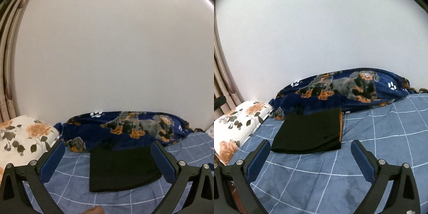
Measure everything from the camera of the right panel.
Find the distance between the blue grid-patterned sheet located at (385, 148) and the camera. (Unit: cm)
26.3 centimeters
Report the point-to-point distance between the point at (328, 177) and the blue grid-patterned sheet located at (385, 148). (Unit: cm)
20.2 centimeters
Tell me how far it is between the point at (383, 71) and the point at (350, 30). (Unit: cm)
31.7 centimeters
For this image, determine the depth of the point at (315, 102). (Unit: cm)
55.4 centimeters
